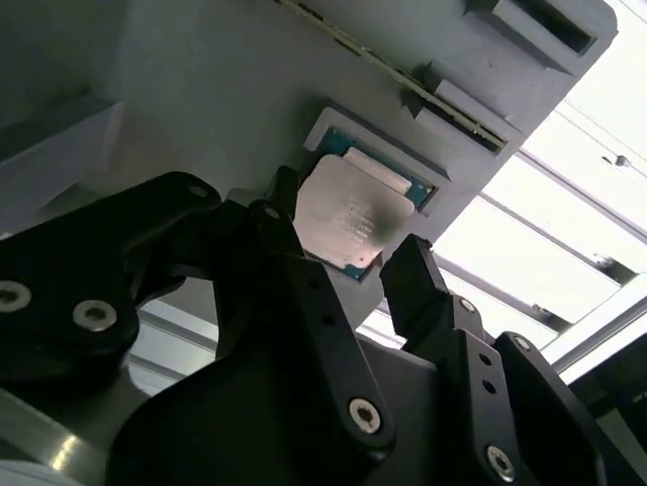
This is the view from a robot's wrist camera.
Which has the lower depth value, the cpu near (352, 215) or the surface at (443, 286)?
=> the surface at (443, 286)
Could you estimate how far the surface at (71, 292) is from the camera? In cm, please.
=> 6cm
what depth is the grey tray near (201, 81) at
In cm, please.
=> 15cm
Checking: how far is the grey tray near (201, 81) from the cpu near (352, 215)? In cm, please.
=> 8cm
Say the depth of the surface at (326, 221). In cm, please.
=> 16cm
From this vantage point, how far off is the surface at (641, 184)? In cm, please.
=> 17cm
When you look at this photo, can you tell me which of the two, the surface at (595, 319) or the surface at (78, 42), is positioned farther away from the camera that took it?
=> the surface at (595, 319)
